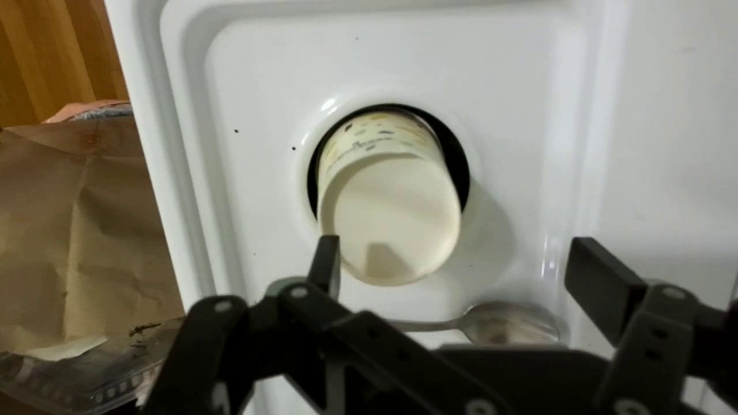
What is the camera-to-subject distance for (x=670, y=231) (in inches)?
9.96

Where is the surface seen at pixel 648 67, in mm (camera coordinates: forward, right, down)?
(220, 143, -74)

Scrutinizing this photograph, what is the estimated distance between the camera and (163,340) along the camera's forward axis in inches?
19.49

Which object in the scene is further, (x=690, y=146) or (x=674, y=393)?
(x=690, y=146)

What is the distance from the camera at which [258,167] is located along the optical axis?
0.844 feet

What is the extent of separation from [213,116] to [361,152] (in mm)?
115

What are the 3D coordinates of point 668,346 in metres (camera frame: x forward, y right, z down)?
(0.088, 0.061, 0.028)

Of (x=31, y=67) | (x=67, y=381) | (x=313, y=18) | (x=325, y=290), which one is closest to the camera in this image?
(x=325, y=290)

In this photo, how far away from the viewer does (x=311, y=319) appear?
0.102 metres

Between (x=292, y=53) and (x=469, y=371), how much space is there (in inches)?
7.90

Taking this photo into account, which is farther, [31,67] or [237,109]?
[31,67]

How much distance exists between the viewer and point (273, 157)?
10.05 inches

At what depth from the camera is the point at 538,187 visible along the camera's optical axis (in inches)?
10.40

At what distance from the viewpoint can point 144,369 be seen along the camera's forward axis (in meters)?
0.504

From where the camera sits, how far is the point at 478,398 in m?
0.071

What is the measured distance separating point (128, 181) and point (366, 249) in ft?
1.353

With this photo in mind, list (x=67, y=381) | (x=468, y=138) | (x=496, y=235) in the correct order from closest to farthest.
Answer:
(x=468, y=138) < (x=496, y=235) < (x=67, y=381)

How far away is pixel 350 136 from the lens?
0.210 metres

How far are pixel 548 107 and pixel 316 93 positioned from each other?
0.134m

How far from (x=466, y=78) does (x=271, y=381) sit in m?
0.251

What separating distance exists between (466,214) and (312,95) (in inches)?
4.73

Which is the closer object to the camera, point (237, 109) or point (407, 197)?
point (407, 197)

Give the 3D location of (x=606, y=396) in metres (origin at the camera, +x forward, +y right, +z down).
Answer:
(0.072, 0.040, 0.032)
